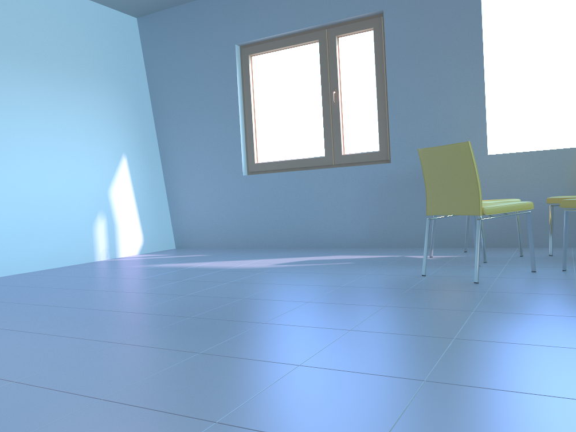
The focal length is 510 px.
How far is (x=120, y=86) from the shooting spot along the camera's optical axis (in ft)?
16.7

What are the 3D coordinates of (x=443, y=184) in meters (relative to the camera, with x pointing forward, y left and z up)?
(2.67, -0.82, 0.16)

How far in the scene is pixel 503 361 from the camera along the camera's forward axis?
1.38 metres

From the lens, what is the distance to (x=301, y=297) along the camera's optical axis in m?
2.41

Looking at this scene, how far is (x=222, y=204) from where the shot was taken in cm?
509

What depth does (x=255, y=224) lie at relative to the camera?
193 inches

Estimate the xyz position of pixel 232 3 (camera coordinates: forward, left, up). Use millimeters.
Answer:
(4889, 535, 2049)

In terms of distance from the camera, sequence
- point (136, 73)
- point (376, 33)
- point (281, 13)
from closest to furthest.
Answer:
1. point (376, 33)
2. point (281, 13)
3. point (136, 73)

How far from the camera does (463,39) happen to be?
3911 mm

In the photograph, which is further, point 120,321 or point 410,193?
point 410,193

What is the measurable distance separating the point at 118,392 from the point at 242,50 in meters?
4.17

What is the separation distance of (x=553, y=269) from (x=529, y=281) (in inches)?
15.5

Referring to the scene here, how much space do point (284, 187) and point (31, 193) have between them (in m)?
2.13

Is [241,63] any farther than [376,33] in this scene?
Yes

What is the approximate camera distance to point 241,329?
6.12ft

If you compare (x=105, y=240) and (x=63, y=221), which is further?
(x=105, y=240)

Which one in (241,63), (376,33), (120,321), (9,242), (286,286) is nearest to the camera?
(120,321)

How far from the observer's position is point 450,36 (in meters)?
3.96

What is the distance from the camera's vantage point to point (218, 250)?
4973 mm

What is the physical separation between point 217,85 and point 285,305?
10.9 feet

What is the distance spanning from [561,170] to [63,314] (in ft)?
11.0

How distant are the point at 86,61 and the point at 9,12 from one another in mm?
763

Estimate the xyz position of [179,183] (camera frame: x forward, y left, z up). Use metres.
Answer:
(5.33, 1.14, 0.34)
